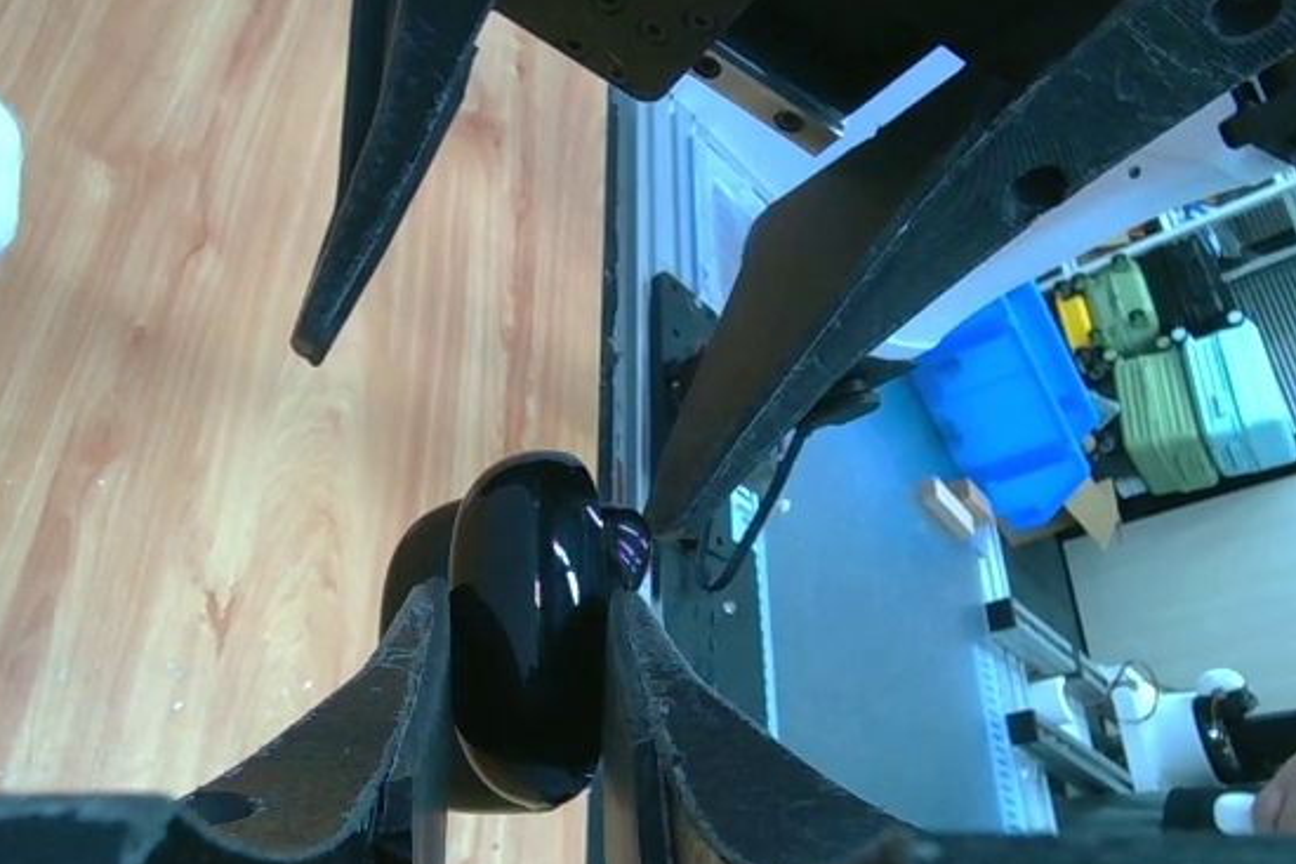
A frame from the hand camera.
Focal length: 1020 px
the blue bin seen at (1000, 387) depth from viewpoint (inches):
38.1
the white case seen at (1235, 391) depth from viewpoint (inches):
143.0
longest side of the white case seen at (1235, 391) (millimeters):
525
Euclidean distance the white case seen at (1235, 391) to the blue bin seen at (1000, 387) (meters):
3.373
